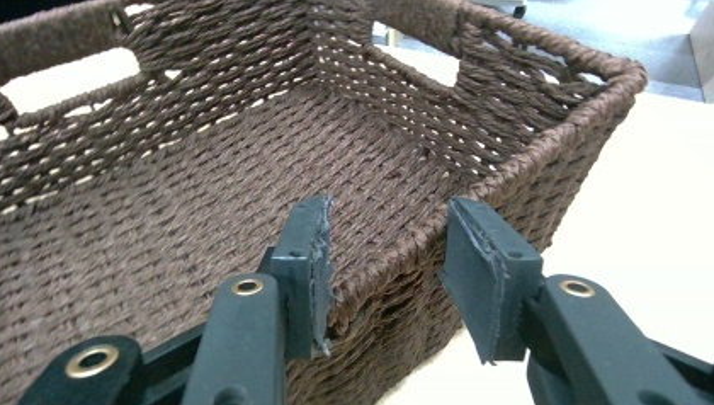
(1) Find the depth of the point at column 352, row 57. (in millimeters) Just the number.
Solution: 311
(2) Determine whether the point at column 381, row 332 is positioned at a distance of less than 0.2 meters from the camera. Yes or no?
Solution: Yes.
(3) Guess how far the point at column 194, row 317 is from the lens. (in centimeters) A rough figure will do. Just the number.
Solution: 20
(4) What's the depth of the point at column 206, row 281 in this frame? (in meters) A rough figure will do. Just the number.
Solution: 0.21
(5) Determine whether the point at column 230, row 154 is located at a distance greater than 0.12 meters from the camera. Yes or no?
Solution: Yes.
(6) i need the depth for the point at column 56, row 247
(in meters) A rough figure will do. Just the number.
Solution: 0.23
